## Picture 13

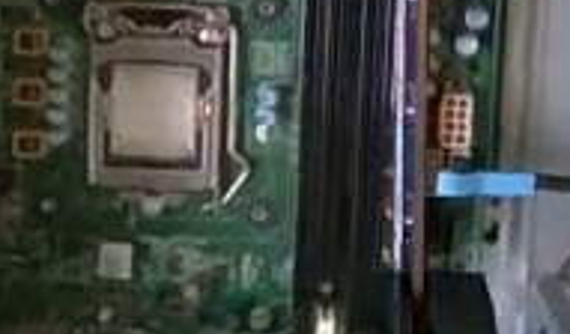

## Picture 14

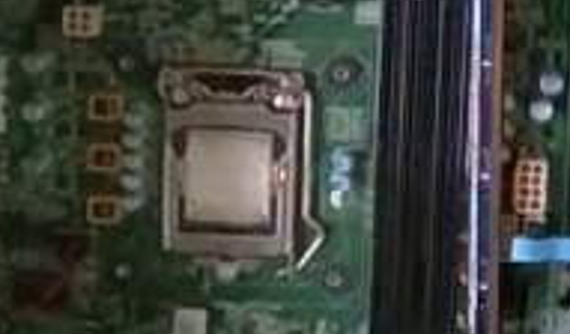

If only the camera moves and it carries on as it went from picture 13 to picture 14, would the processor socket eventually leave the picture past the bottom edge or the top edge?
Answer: The bottom edge.
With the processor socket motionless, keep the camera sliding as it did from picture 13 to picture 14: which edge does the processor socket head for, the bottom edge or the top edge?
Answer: The bottom edge.
